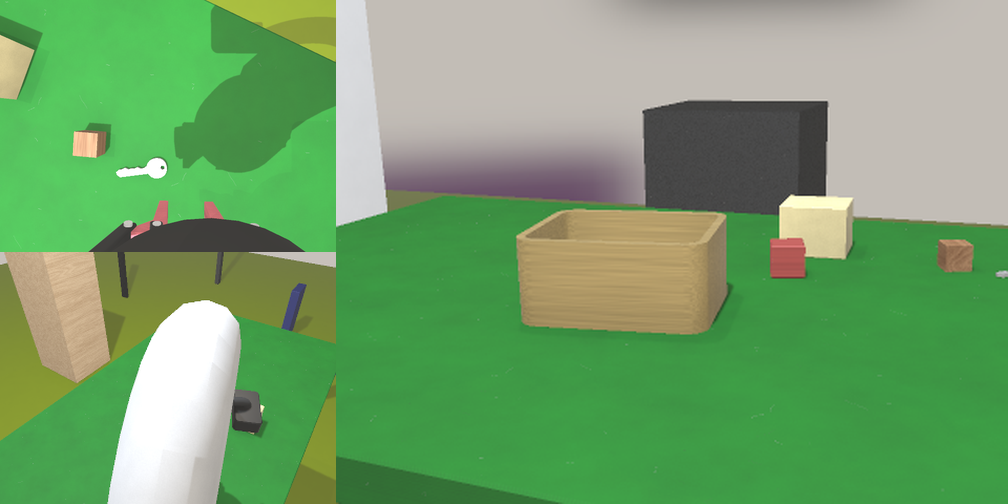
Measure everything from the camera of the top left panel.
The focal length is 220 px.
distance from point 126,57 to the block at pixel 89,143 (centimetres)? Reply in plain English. The Euclidean distance from point 126,57 to the block at pixel 89,143 measures 8.9 cm.
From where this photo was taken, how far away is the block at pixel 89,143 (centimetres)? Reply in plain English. Relative to the camera, the block at pixel 89,143 sits at a depth of 19.5 cm.
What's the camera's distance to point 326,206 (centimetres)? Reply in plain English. From the lens, point 326,206 is about 20.4 cm away.
